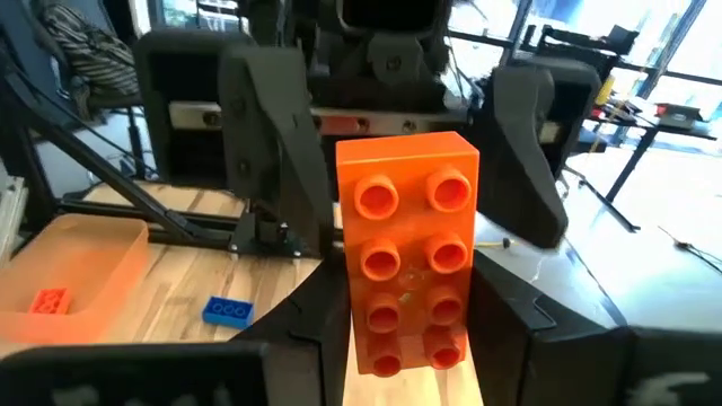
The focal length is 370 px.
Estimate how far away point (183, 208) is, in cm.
71.6
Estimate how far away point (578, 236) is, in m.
2.622
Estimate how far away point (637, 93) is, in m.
2.949
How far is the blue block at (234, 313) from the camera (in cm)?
52.9
